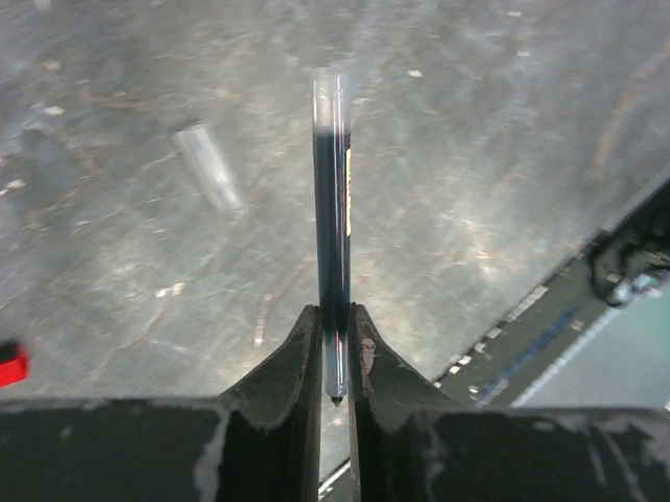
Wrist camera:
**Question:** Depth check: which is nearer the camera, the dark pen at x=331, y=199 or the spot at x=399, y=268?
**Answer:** dark pen at x=331, y=199

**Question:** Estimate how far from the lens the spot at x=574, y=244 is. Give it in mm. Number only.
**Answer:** 378

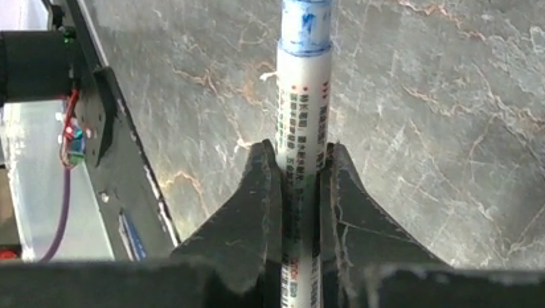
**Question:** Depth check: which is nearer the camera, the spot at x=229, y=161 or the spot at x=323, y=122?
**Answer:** spot at x=323, y=122

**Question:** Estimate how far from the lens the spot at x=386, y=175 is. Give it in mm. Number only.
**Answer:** 193

